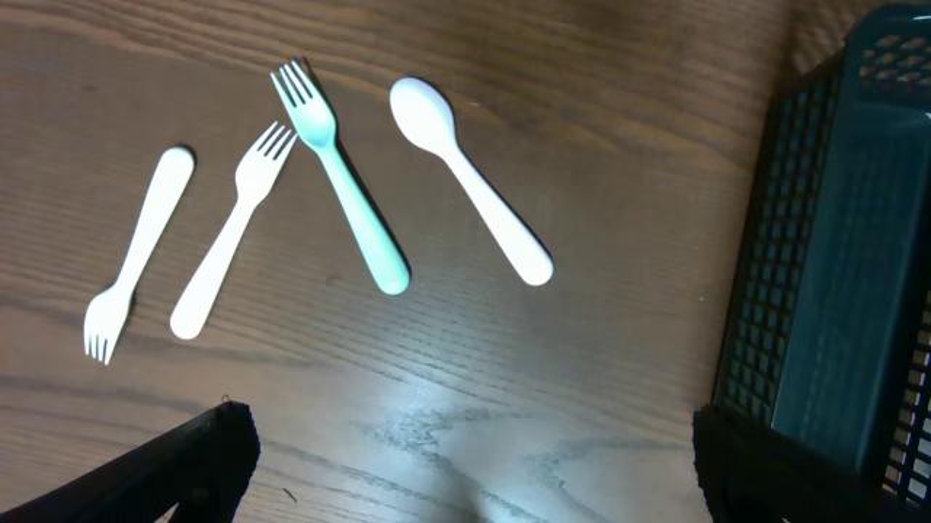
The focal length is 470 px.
How far in front of the tool tip does the white fork @ (264, 160) sit along the approach axis, ignoring sideways offset? Answer: 236 millimetres
In which lateral direction, left or right, does the mint-green plastic fork @ (301, 99) sit relative to the gripper? Answer: Left
how far do my fingers have to go to hit the white spoon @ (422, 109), each way Answer: Left 30 millimetres, up 27 millimetres and forward 244 millimetres
If I want the jaws centered on the mint-green plastic fork @ (301, 99) vertically in the wrist view, how far up or down do I go? Answer: Up 33 millimetres
